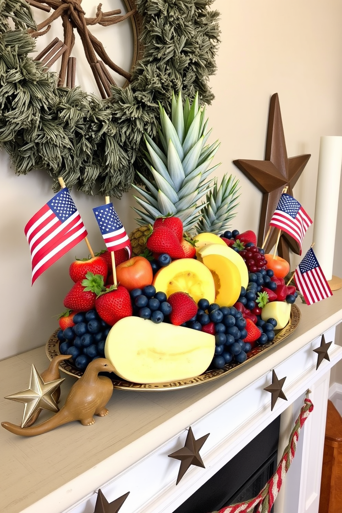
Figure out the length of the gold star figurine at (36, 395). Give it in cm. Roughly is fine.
about 9 cm
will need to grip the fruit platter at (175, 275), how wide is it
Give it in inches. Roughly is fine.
about 15 in
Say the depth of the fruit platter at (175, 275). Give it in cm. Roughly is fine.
about 92 cm
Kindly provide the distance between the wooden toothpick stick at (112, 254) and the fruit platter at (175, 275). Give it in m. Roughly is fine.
about 0.11 m
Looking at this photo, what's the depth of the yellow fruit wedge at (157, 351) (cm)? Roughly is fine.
about 84 cm
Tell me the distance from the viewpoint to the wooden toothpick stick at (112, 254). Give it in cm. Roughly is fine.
about 87 cm
